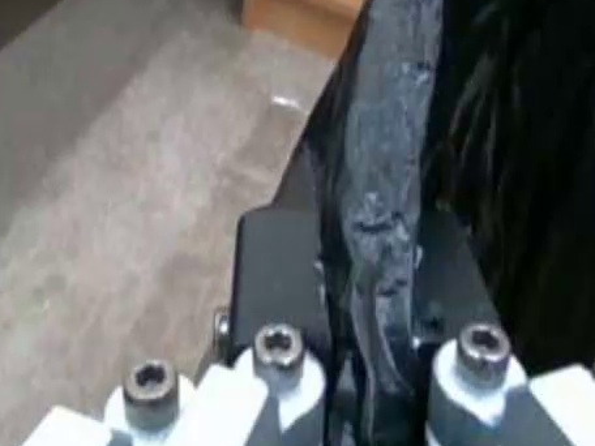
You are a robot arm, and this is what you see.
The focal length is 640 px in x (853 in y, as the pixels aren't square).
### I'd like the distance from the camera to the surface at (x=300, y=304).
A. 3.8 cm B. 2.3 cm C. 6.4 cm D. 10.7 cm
D.

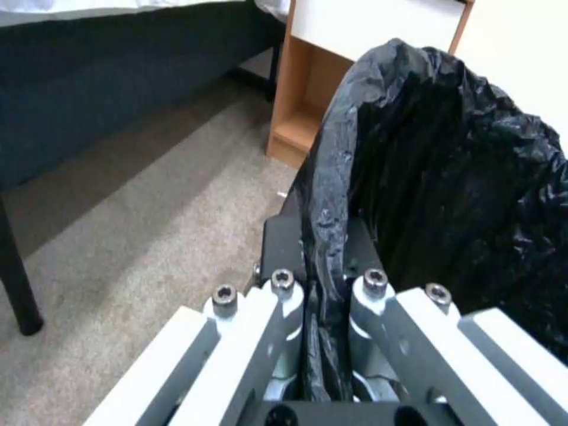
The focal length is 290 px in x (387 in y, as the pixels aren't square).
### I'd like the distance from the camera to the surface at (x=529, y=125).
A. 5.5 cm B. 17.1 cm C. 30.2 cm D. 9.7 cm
B.

